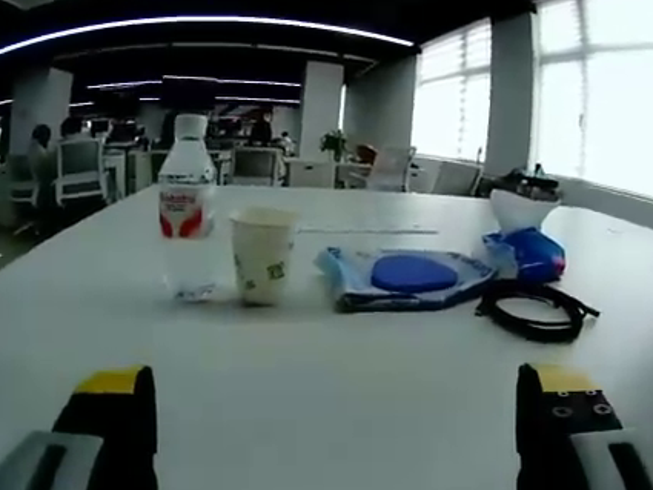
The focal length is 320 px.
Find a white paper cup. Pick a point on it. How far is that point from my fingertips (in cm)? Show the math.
Where the fingertips would meet: at (336, 343), depth ≈ 12.4 cm
White paper cup: at (261, 229), depth ≈ 28.0 cm
Forward = object depth - fingertip depth = 28.0 - 12.4 = 15.6 cm
Right of the fingertips ≈ -6.9 cm
Down from the fingertips ≈ -4.1 cm
Total distance = √(forward² + right² + down²) = √(15.6² + (-6.9)² + (-4.1)²) = 17.5 cm
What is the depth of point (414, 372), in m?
0.215
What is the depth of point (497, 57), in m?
2.929
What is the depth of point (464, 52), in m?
3.563
